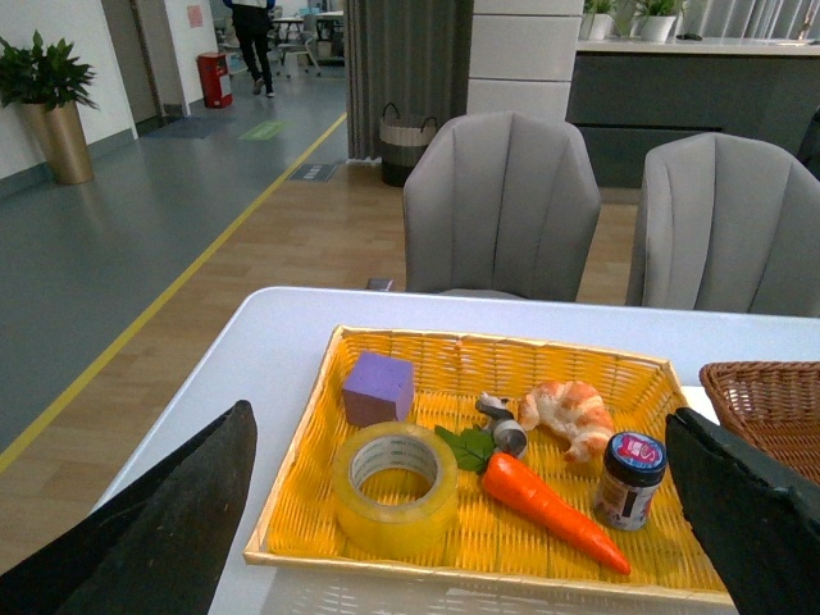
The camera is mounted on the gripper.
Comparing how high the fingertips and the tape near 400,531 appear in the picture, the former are higher.
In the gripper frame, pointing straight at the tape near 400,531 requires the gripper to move down.
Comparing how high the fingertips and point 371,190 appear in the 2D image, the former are lower.
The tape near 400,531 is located 0.344 metres from the end effector's fingertips.
